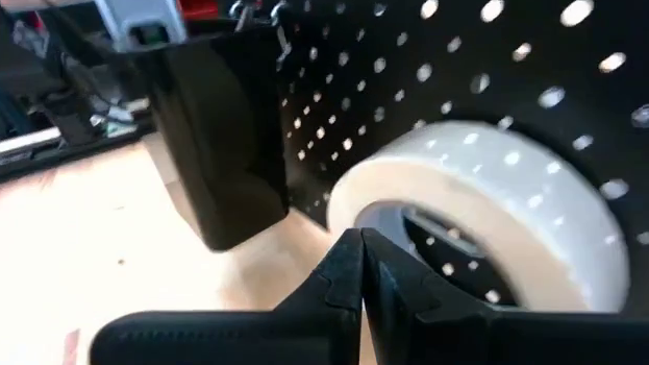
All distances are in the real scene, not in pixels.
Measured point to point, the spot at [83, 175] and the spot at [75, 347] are 28.8 cm apart.
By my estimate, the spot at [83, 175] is 45.4 cm from the camera.
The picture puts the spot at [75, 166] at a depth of 48.0 cm.
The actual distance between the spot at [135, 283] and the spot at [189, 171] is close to 13.1 cm.
